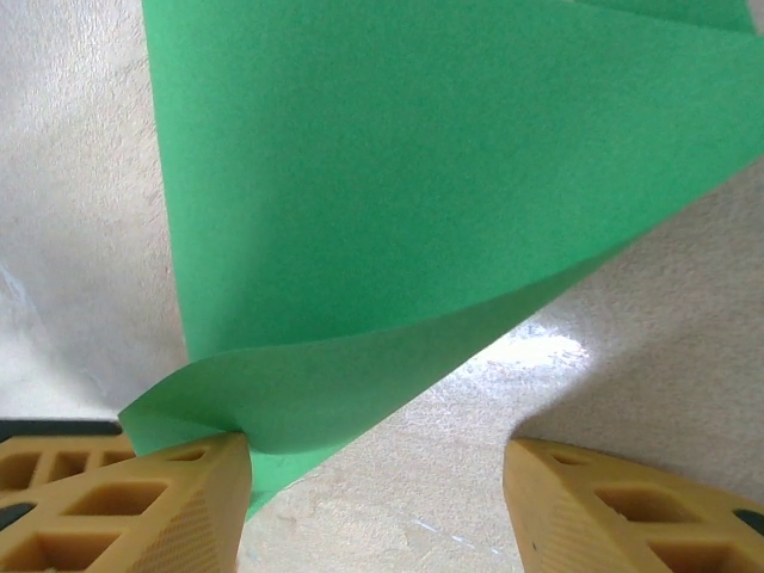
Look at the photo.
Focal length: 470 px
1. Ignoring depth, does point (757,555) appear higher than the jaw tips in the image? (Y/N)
N
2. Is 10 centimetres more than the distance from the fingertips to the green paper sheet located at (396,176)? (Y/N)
Y
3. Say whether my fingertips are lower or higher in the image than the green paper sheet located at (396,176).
lower
